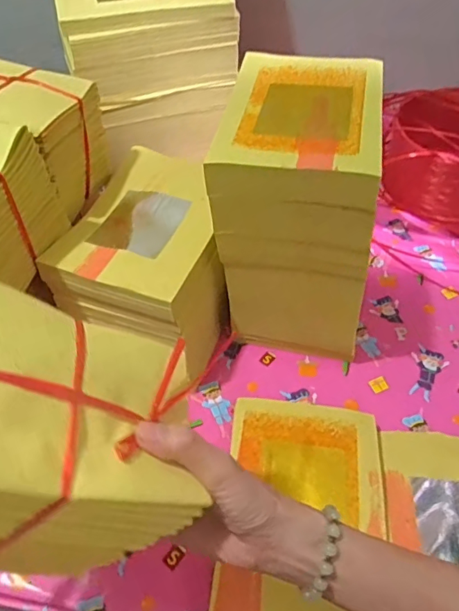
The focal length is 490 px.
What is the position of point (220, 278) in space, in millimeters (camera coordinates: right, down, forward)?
(-10, -33, 588)

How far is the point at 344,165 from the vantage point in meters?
0.440

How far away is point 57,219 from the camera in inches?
22.08

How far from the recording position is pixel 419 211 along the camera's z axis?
0.826 metres

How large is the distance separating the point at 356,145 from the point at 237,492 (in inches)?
13.16

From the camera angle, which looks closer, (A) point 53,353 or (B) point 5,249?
(A) point 53,353

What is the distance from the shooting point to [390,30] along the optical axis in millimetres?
1397

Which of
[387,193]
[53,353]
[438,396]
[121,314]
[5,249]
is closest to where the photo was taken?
[53,353]

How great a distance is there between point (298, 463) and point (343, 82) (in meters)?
0.419

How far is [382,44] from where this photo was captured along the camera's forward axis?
1436mm

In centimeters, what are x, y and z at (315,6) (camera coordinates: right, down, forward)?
(28.2, -97.7, 160.7)

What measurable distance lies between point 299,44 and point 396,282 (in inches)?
53.45

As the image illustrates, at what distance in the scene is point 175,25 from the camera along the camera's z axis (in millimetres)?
647

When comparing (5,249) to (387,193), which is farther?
(387,193)

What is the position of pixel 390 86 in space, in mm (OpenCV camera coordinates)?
(485, -660, 1480)

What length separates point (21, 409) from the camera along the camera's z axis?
0.811 ft

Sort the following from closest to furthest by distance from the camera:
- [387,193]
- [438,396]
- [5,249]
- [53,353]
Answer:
1. [53,353]
2. [5,249]
3. [438,396]
4. [387,193]

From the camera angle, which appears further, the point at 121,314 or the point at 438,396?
the point at 438,396

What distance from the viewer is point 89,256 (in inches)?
21.36

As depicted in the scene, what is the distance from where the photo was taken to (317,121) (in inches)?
19.51

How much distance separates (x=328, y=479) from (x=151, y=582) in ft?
0.655

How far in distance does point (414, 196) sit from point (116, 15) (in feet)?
1.712

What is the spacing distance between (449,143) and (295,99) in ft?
1.020
